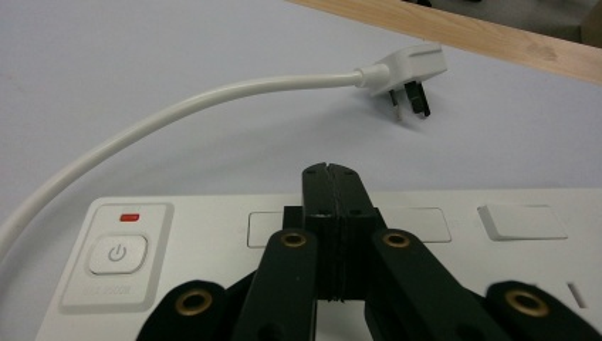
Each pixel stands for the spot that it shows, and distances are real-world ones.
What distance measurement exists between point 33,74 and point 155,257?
0.181 metres

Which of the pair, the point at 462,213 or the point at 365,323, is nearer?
the point at 365,323

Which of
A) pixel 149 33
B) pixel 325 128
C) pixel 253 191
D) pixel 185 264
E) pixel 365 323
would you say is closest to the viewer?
pixel 365 323

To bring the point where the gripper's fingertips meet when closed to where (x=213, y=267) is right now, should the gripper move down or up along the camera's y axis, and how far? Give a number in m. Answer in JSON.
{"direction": "down", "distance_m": 0.026}

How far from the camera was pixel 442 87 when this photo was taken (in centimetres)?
20.1

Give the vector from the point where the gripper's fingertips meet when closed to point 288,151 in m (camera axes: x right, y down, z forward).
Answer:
(-0.015, -0.017, 0.054)

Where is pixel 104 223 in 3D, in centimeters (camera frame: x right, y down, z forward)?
(-7.1, 1.9, 11.1)

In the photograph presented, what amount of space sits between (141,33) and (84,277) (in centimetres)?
19.6

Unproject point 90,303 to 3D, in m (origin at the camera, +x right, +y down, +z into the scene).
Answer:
(-0.066, 0.042, 0.096)

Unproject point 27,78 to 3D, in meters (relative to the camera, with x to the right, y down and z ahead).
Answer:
(-0.175, -0.058, 0.196)

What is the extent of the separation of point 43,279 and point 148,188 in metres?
0.053

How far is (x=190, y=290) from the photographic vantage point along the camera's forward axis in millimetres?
54

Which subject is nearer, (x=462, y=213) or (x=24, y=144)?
(x=462, y=213)

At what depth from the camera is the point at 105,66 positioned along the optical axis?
0.206 m

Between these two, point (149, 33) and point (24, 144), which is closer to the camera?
point (24, 144)

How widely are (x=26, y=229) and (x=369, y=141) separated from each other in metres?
0.170

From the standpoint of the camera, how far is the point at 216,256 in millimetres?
106

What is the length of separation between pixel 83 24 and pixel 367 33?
0.219m

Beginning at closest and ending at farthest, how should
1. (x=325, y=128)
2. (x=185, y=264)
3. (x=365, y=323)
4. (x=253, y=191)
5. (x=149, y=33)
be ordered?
1. (x=365, y=323)
2. (x=185, y=264)
3. (x=253, y=191)
4. (x=325, y=128)
5. (x=149, y=33)

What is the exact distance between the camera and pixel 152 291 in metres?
0.098

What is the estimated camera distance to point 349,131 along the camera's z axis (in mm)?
176

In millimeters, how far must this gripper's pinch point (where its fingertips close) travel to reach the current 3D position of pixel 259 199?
26

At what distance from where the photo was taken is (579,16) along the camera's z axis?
1.570 metres

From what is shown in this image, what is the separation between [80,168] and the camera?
130 mm

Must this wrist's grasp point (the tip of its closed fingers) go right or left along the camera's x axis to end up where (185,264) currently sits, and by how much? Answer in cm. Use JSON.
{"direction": "left", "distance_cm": 4.8}

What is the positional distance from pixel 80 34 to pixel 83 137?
0.110 m

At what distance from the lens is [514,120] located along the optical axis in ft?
0.607
